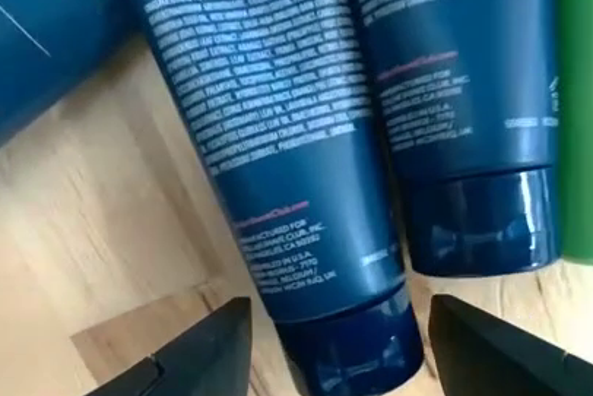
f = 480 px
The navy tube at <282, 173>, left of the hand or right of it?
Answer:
Pretty sure it's left.
